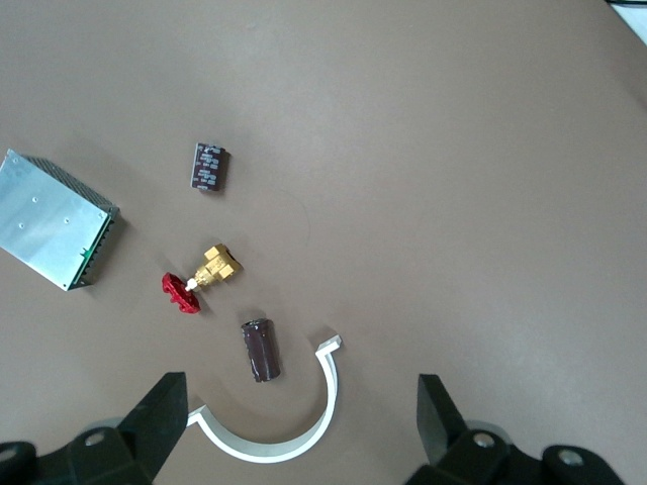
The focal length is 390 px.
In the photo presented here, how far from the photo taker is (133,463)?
89 millimetres

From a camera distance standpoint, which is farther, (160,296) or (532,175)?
(160,296)

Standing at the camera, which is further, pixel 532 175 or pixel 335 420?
pixel 335 420

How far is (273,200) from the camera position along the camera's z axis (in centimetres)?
42.2

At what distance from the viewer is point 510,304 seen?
405 millimetres

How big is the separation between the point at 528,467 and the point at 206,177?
0.371 m

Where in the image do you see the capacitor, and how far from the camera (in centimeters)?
(261, 350), 41.0 centimeters

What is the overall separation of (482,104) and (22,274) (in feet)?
1.804

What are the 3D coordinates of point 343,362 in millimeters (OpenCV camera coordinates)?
(18, 126, 427)

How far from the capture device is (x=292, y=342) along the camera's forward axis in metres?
0.432

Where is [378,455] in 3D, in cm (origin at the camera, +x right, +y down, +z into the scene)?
(5.7, 23.1, 43.1)

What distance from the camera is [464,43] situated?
39.0 centimetres

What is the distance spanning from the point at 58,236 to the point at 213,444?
0.940 feet

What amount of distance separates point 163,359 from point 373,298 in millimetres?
252

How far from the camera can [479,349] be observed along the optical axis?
16.20 inches

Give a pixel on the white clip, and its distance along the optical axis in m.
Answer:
(309, 438), 0.416 m

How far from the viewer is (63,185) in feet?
1.331

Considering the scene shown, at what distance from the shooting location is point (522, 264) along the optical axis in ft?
1.314
